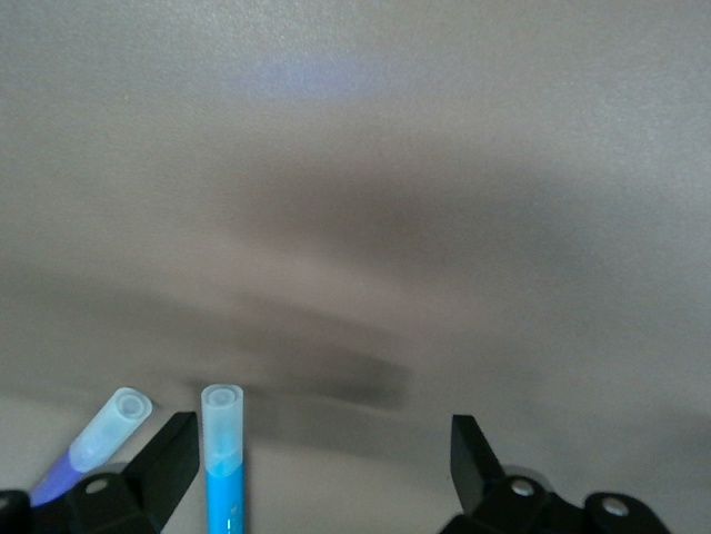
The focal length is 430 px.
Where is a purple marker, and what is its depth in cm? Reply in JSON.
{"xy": [106, 427], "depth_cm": 16.5}
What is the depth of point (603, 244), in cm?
14.8
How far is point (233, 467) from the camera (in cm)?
17.3
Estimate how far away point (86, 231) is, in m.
0.145
